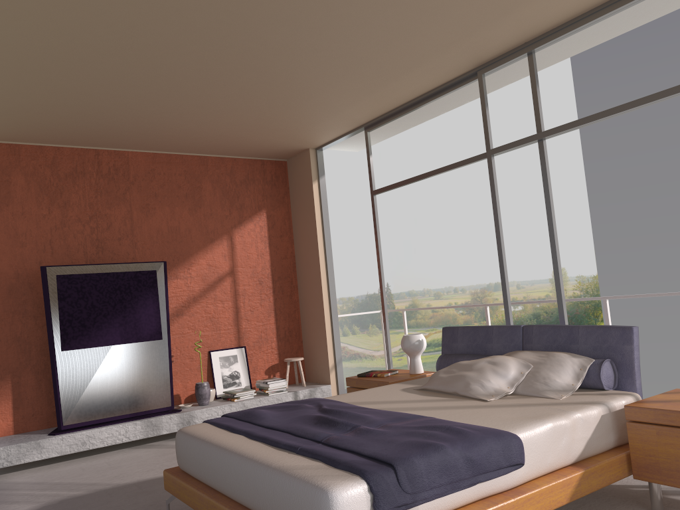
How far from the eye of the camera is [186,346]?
264 inches

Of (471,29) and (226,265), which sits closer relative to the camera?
(471,29)

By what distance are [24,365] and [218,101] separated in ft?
10.5

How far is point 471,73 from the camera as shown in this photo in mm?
5159

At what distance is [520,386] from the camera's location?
12.2ft

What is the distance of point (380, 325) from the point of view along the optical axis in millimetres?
23839

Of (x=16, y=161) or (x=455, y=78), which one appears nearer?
(x=455, y=78)

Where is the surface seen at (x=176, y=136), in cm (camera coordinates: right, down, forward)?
(-174, -126, 628)

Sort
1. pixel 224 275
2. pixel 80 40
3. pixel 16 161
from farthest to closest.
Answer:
pixel 224 275
pixel 16 161
pixel 80 40

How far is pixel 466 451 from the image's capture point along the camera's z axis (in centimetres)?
256

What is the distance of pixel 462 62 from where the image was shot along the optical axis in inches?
195

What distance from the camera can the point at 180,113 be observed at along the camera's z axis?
5.58 metres

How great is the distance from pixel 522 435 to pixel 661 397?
1.00 m

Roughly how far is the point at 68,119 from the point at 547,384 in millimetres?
4688

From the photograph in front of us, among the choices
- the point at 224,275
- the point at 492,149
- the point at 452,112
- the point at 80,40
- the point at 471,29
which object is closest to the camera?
the point at 80,40

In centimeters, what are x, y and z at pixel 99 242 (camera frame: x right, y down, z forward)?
(-257, -13, 631)

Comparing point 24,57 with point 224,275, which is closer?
point 24,57

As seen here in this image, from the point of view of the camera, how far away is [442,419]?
319 cm

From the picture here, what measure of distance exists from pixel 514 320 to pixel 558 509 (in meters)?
20.9

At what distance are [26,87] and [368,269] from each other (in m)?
19.8

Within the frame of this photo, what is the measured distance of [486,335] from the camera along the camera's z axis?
458cm

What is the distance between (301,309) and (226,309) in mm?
1006

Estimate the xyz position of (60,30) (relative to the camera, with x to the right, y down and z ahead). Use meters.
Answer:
(-1.81, -1.45, 3.80)
